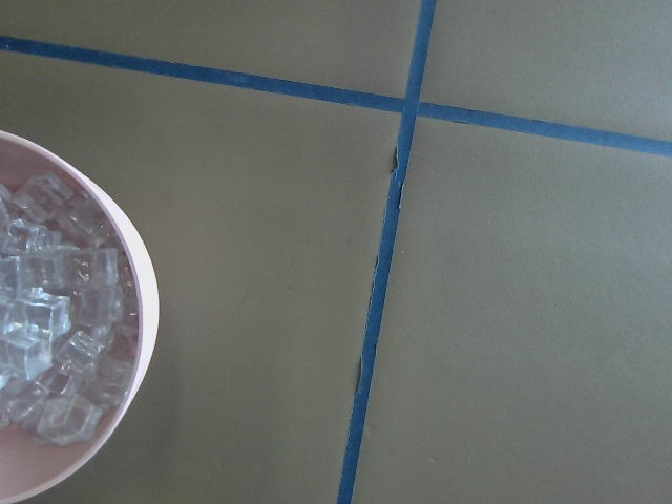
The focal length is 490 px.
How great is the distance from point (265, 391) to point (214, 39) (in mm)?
252

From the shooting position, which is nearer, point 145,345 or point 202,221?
point 145,345

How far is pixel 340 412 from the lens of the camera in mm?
348

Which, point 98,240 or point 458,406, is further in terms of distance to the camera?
point 458,406

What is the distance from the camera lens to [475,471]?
34.8 centimetres

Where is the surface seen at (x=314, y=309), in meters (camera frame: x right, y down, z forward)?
(-0.016, 0.042, 0.346)

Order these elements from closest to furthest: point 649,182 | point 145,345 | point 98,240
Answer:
point 145,345 < point 98,240 < point 649,182

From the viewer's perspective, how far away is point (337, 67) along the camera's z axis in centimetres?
34.1

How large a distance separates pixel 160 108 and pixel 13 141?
111 mm

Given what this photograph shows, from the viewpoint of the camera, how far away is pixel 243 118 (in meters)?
0.343

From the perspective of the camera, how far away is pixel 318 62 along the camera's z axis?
1.120 ft

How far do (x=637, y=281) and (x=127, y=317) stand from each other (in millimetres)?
345

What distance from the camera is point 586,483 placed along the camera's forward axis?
34.7 centimetres

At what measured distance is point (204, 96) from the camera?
343 millimetres

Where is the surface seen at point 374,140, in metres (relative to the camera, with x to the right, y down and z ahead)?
(0.026, -0.078, 0.342)

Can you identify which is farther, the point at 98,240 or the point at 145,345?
the point at 98,240

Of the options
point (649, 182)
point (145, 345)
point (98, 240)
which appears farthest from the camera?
point (649, 182)

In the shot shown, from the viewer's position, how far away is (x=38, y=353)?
0.290m

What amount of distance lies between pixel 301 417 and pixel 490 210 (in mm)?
200

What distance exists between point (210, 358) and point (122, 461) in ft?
0.326

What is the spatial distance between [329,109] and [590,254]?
21.1 centimetres

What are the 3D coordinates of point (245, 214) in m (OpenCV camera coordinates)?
(-0.066, -0.025, 0.345)

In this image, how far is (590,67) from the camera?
1.111ft
